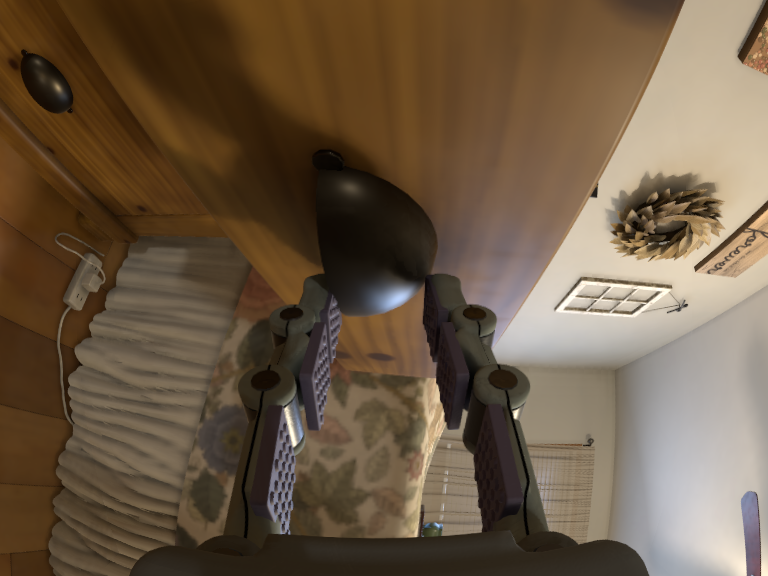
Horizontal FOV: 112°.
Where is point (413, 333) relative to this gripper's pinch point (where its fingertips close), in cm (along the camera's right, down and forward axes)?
(2.0, 1.8, 12.4)

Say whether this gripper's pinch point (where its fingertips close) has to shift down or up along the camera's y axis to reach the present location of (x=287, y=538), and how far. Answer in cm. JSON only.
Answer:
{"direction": "down", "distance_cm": 2.4}

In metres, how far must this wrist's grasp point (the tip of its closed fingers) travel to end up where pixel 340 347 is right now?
0.196

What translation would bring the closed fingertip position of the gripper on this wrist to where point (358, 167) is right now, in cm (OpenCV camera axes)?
(-0.7, -4.8, -2.8)

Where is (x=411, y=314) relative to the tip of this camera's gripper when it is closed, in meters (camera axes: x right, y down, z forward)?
(0.016, 0.003, 0.088)

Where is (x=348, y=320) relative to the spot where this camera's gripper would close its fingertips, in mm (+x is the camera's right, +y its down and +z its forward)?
(-23, 8, 114)

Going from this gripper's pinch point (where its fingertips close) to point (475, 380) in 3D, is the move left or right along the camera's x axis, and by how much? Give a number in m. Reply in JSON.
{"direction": "right", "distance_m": 0.024}

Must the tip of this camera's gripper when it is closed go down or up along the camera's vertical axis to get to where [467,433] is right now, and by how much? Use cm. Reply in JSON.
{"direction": "down", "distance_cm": 2.7}

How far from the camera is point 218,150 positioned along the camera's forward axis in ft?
0.355

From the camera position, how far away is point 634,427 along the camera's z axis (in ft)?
8.563

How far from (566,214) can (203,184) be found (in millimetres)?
125

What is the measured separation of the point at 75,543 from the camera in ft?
1.500

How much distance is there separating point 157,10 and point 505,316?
8.16 inches

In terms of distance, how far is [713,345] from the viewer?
69.69 inches

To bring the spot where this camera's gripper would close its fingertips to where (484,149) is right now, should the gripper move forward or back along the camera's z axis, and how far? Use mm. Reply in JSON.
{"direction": "back", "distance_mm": 42}

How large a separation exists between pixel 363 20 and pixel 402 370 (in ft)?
1.163

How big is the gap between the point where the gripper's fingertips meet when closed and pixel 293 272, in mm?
70

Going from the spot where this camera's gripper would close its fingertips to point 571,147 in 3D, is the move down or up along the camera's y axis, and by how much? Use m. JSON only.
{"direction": "up", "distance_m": 0.050}

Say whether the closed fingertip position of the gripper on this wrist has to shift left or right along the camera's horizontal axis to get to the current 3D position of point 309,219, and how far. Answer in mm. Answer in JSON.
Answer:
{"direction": "left", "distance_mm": 27}

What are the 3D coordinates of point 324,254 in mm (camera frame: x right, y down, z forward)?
(-18, -10, 120)
